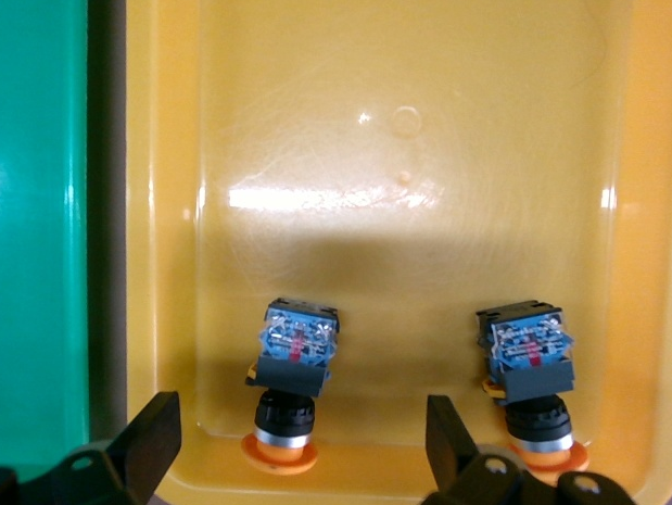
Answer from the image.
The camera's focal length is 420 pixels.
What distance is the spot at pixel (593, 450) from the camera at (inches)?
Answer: Close to 8.7in.
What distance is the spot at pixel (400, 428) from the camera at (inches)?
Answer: Close to 8.9in.
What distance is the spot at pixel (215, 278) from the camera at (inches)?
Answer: Close to 8.8in.
